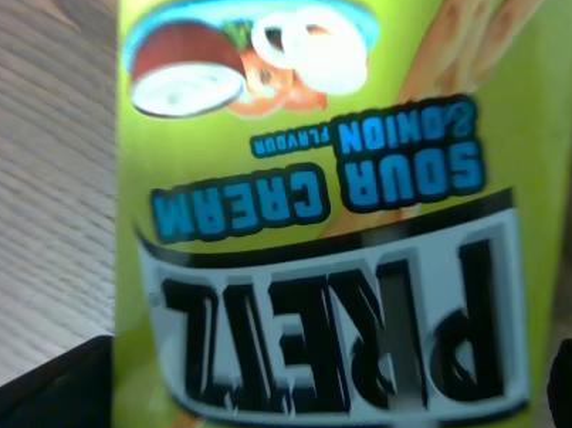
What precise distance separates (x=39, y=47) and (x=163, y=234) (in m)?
0.064

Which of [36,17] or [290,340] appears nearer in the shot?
[290,340]

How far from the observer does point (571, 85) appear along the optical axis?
66mm

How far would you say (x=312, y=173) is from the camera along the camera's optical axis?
7.0 centimetres

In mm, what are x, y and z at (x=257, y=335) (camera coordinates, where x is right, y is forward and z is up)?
(-4, 76, -20)

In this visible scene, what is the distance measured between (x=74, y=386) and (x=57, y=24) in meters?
0.078

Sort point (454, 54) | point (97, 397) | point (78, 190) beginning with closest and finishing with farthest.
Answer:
point (454, 54) < point (97, 397) < point (78, 190)

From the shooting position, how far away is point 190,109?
72 mm

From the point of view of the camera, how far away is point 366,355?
73 millimetres

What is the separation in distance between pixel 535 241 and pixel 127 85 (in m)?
0.069

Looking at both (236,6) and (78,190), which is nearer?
(236,6)

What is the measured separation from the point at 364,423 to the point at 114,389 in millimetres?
45

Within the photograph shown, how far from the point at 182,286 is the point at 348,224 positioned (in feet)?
0.096

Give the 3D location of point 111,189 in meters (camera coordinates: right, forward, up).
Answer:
(-0.041, 0.114, 0.006)

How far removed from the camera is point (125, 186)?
0.256 ft

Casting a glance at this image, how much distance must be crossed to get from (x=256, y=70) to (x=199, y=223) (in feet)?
0.083

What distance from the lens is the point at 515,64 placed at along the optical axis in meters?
0.065

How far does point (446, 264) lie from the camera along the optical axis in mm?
70

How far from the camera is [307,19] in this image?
0.220 feet

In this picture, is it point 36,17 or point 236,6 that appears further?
point 36,17

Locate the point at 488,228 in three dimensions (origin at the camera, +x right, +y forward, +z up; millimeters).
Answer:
(31, 68, -2)

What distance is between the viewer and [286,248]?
0.239 ft

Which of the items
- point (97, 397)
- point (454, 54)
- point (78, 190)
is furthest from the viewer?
point (78, 190)
